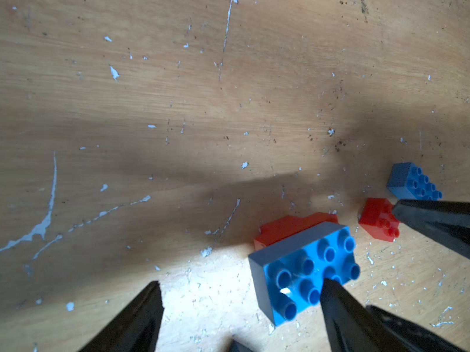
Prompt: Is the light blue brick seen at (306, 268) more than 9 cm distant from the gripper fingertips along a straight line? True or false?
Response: False.

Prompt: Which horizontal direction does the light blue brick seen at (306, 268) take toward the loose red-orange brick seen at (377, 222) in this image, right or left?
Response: Right.

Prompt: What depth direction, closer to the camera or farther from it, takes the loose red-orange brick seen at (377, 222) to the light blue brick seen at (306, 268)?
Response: Closer.

